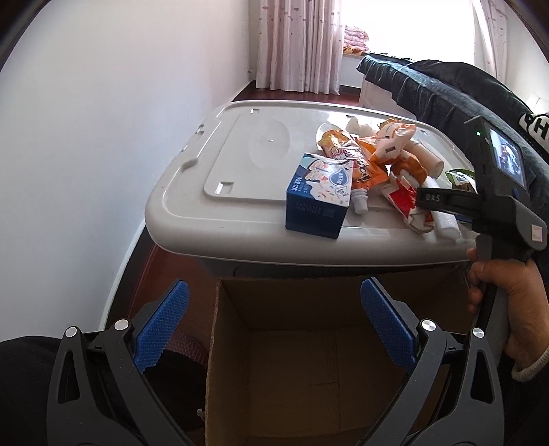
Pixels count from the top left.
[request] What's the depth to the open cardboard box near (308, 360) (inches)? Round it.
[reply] 16 inches.
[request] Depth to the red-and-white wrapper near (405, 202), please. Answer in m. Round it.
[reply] About 0.21 metres from the camera.
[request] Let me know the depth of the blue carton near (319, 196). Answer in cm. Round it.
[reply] Approximately 17 centimetres.
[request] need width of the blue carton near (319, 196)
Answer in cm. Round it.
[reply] My estimate is 5 centimetres.
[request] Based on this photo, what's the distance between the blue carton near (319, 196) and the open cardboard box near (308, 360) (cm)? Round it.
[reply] About 41 centimetres.
